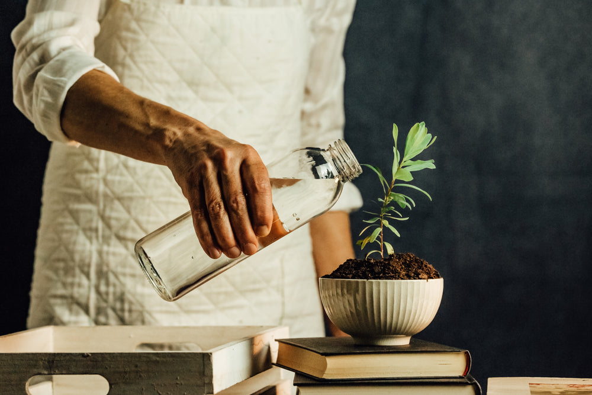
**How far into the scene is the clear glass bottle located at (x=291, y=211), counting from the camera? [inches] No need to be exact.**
~39 in.

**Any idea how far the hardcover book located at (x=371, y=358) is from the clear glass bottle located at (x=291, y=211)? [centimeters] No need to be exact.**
~18 cm.

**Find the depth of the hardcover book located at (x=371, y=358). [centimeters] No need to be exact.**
~92 cm.

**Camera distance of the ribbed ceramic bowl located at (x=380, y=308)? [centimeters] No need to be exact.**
~94 cm.

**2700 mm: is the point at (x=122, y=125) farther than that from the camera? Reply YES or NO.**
NO.

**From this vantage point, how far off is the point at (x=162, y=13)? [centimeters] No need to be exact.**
~147 cm.

